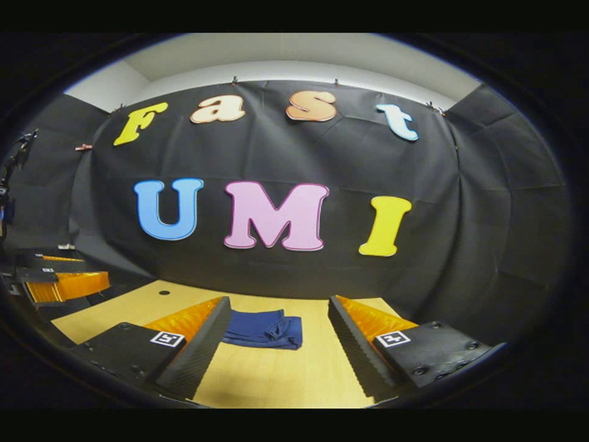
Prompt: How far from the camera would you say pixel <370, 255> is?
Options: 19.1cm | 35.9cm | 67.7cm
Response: 67.7cm

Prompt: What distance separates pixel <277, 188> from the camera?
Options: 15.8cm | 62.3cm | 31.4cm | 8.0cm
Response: 62.3cm

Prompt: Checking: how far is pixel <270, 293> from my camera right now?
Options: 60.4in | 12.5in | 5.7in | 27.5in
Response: 27.5in

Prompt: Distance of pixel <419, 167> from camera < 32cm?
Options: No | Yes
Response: No

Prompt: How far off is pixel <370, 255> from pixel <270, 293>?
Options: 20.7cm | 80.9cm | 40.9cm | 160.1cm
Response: 40.9cm

